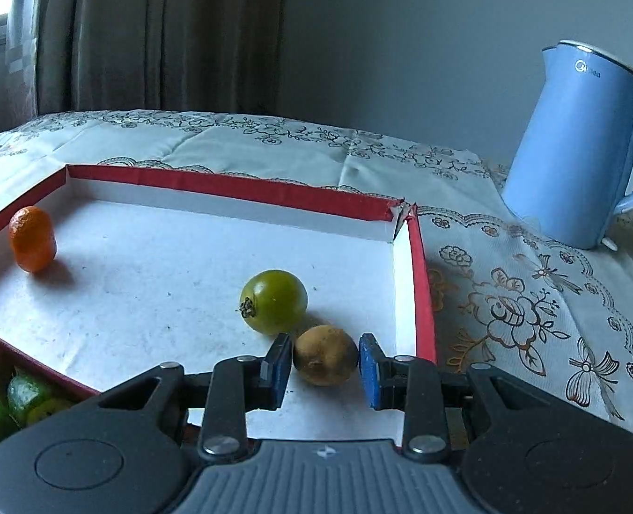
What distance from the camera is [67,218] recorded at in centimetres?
24.8

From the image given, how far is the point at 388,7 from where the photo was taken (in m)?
0.849

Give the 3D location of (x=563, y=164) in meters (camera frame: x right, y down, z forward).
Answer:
(0.266, -0.101, 0.302)

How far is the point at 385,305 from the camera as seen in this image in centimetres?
21.1

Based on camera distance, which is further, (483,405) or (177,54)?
(177,54)

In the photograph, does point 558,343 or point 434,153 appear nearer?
point 558,343

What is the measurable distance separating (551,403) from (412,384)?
0.036 meters

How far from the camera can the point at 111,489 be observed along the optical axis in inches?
1.55

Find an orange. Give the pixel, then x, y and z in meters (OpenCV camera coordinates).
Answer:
[32, 238], at (-0.185, -0.012, 0.173)

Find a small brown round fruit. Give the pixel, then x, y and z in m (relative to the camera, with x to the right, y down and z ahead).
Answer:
(326, 355), at (0.004, 0.037, 0.129)

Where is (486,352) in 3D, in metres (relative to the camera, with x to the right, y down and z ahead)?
(0.105, 0.059, 0.193)

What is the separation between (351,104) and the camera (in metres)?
1.059

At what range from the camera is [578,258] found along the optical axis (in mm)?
303

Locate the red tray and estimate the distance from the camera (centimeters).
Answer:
(235, 188), 26.2 centimeters

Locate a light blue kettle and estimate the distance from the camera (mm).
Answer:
[584,148], 280 mm

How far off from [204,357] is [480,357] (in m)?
0.158

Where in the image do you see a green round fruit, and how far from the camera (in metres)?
(275, 301), 0.169 metres

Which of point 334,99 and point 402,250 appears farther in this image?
point 334,99

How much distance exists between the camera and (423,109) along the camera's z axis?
959 mm

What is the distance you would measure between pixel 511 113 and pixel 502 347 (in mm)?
898

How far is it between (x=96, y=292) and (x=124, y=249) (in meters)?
0.046

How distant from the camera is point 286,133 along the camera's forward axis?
0.471 metres
